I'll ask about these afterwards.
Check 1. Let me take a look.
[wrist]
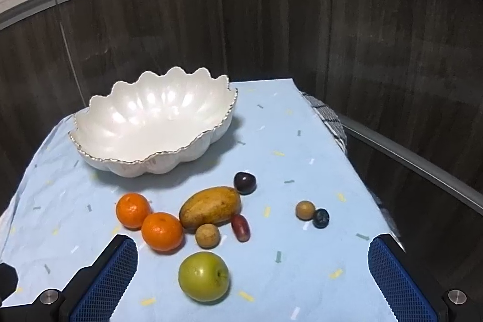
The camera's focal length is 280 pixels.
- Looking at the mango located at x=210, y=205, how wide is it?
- That'd be about 4.2 cm.
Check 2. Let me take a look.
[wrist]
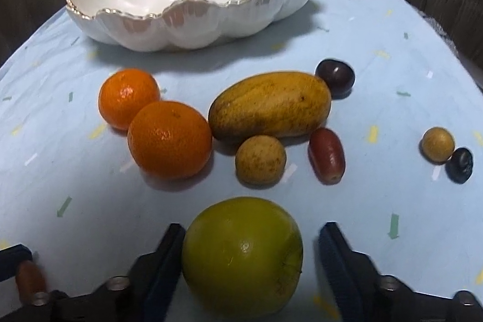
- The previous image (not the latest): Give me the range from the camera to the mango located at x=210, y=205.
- I'd estimate 30.7 cm.
